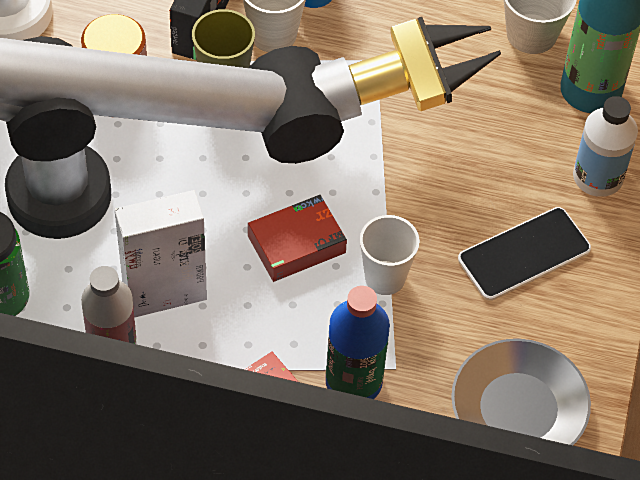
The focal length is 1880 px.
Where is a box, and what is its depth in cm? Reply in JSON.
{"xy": [163, 252], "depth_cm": 199.2}
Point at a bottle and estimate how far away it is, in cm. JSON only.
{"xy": [108, 306], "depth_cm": 196.1}
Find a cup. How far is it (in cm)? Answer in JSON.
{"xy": [388, 252], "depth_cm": 212.0}
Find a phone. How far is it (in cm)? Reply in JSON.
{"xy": [524, 253], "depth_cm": 214.1}
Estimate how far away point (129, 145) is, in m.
2.212
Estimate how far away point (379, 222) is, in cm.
207.7
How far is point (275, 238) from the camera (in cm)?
211.3
